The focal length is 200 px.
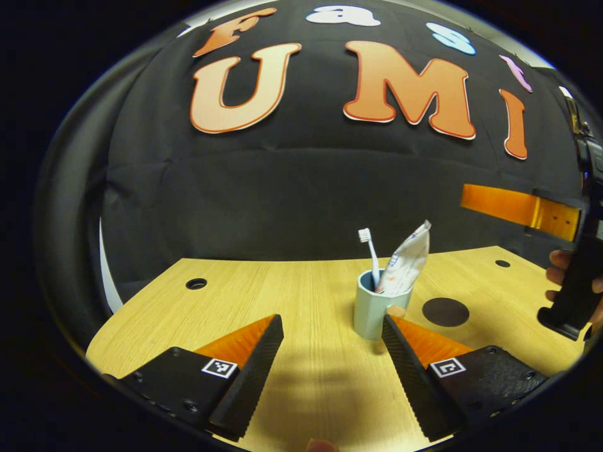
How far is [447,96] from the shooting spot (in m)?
0.32

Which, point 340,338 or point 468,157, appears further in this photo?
point 468,157

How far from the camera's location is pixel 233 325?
29.8 cm

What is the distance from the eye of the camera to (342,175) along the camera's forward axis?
1.477 feet

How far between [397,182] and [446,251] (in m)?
0.30

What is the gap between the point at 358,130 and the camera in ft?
1.33

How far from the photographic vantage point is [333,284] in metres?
0.43

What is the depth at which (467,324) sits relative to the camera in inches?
8.58

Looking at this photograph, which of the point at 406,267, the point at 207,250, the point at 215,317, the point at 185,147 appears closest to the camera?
the point at 406,267

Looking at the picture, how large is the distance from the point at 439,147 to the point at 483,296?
0.42m

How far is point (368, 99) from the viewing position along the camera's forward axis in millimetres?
367

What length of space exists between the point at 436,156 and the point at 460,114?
177 mm

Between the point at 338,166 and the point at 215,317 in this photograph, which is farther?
the point at 338,166

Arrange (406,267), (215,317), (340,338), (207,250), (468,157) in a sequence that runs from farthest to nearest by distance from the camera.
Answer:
(207,250), (468,157), (215,317), (340,338), (406,267)

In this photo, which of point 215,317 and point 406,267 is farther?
point 215,317

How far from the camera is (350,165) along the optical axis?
43.9 centimetres

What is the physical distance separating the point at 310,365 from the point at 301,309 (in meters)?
0.14

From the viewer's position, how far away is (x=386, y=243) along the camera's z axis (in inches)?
19.91

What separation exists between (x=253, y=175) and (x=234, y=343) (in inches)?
17.30

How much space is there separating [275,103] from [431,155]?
41.0 centimetres

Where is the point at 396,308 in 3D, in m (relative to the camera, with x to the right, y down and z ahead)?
(0.108, 0.111, 0.199)

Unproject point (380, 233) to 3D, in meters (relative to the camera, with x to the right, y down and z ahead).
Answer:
(0.205, 0.023, 0.496)

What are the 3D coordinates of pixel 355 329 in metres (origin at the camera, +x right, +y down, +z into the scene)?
(0.080, 0.188, 0.271)
